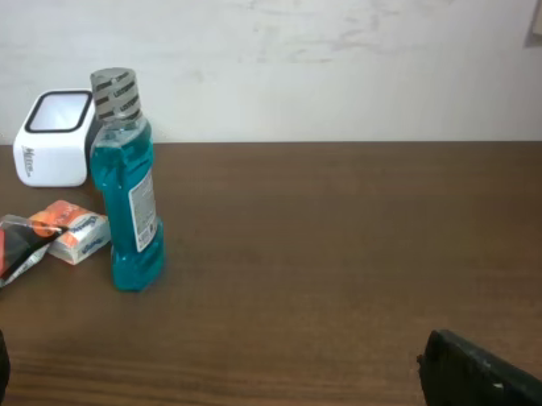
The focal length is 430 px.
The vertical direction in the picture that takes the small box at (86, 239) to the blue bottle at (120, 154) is up.
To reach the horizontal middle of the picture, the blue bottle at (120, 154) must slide right.
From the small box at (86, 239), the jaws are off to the right as seen in the photo.
